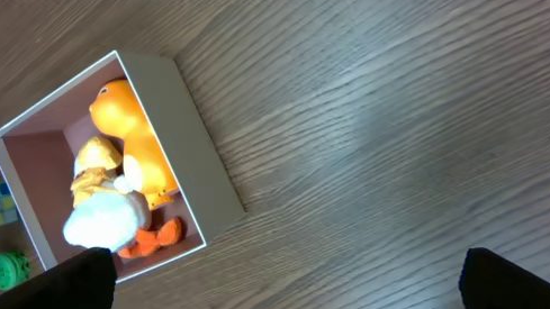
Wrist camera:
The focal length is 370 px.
How far is the spot at (x=185, y=300) from me, looking through this camera, in cm? A rough figure will do. Reply in plain English.
Answer:
I'd say 45 centimetres.
Report the depth value at the spot at (x=78, y=116). Answer in cm. A rough figure will do. Reply in plain English.
Answer:
Around 45 centimetres.
Tell me how far into the scene the spot at (x=62, y=79) sits, measured from the camera. Answer in cm. A rough figure will do. Reply in plain English.
Answer:
About 46 centimetres from the camera.
Find the depth of the spot at (x=30, y=257). Answer in cm. A rough figure will do. Reply in plain English.
Answer:
Roughly 52 centimetres from the viewpoint.
What's nearer the camera in this picture, the spot at (x=61, y=208) or the spot at (x=77, y=297)? Reply in plain English.
Answer:
The spot at (x=77, y=297).
Depth estimate for the spot at (x=267, y=209), please. Answer in cm. A rough figure will do. Reply in plain English.
Answer:
Depth: 40 centimetres.
